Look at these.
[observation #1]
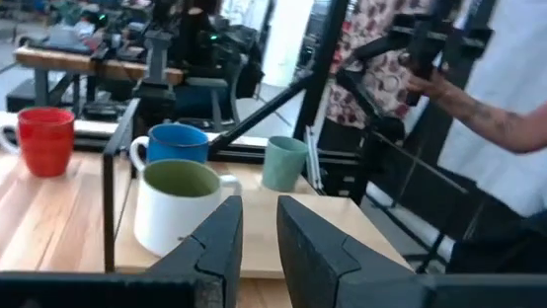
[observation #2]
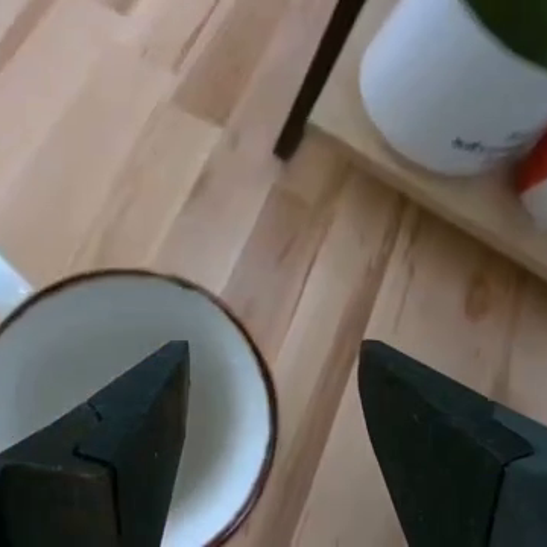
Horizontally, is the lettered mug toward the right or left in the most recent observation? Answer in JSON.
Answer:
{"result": "right"}
